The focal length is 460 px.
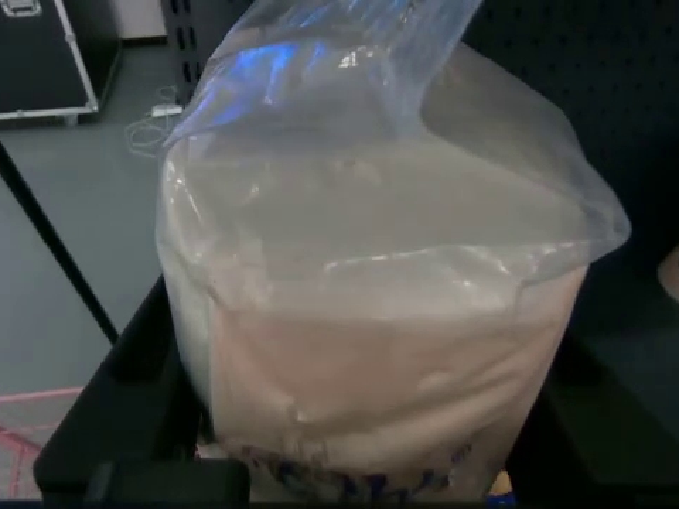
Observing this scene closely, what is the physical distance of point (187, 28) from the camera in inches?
13.21

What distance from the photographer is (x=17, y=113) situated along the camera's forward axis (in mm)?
1967

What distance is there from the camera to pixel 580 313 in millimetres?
494

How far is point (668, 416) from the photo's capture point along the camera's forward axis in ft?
1.374

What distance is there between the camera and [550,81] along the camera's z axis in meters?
0.443

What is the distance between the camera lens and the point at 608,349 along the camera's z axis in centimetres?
46.5
